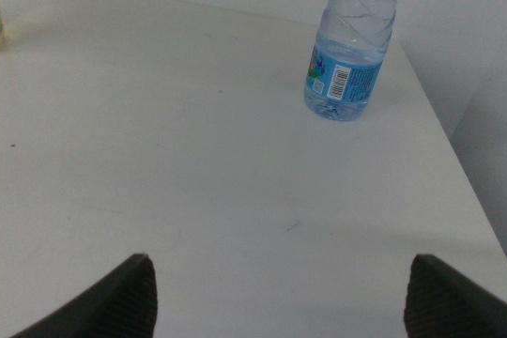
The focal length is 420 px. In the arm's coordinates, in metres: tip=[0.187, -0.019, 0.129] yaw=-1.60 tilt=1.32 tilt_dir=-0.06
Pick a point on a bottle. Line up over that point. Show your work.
Bottle: at (357, 23)
Going straight down, the gripper lands: below the picture
Error right in the picture ≈ 0.077 m
Error up in the picture ≈ 0.303 m
Picture right, in the arm's axes = (cos(yaw), sin(yaw)) = (cos(-1.60), sin(-1.60)) = (-0.029, -1.000)
Picture up, in the arm's axes = (-sin(yaw), cos(yaw)) = (1.000, -0.029)
Move = error right × picture right + error up × picture up = 0.077 × (-0.029, -1.000) + 0.303 × (1.000, -0.029) = (0.301, -0.086) m
Goal = tip + move = (0.187, -0.019) + (0.301, -0.086) = (0.488, -0.105) m
Distance to move = √(0.301² + (-0.086)²) = 0.313 m
Lined up before moving (within 0.02 m)? 0.313 ≥ 0.02, so no
